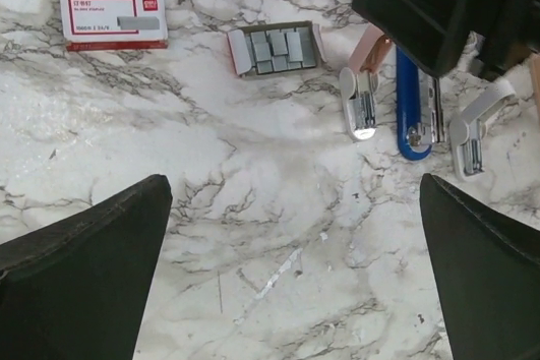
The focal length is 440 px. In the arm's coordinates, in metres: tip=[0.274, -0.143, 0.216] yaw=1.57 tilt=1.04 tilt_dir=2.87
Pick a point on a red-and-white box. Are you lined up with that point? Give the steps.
Red-and-white box: at (115, 20)
Going straight down, the gripper lands at: (191, 181)
Error right in the picture ≈ -0.058 m
Error up in the picture ≈ 0.112 m
Picture right, in the arm's axes = (cos(yaw), sin(yaw)) = (cos(1.57), sin(1.57)) = (0.001, 1.000)
Picture up, in the arm's axes = (-sin(yaw), cos(yaw)) = (-1.000, 0.001)
Move = error right * picture right + error up * picture up = -0.058 * (0.001, 1.000) + 0.112 * (-1.000, 0.001) = (-0.112, -0.058) m
New position = tip + move = (0.274, -0.143) + (-0.112, -0.058) = (0.162, -0.201) m
Length of the move = sqrt((-0.112)^2 + (-0.058)^2) = 0.126 m
Lined up (within 0.02 m)? 0.126 >= 0.02, so no
